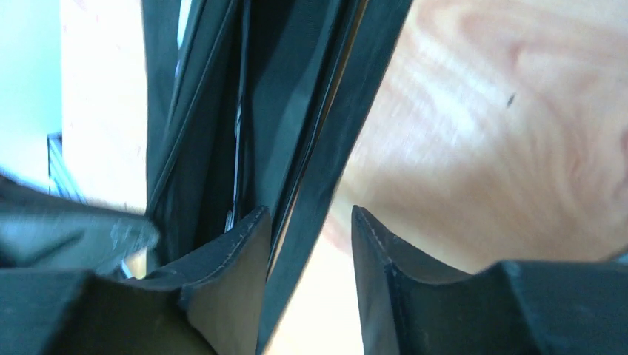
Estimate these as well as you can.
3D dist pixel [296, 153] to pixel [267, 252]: 0.06m
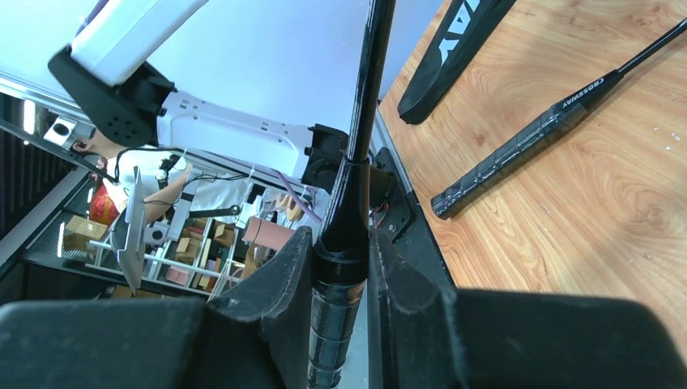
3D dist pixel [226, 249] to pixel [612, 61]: 4.31m
